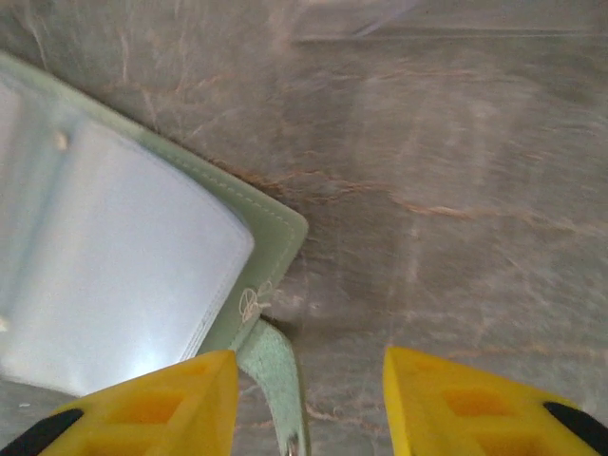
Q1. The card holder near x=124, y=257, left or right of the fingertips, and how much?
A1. 6.3cm to the left

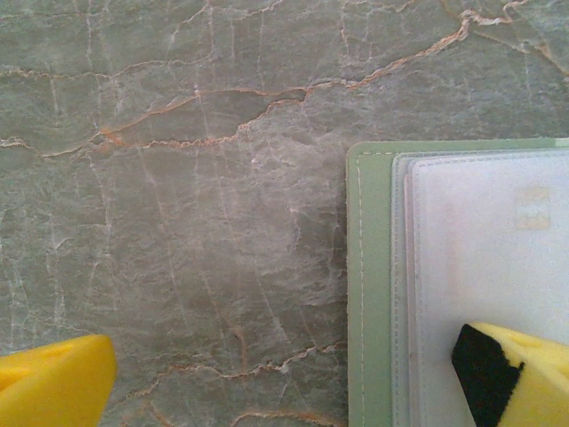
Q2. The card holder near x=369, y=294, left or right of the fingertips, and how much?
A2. 2.5cm to the right

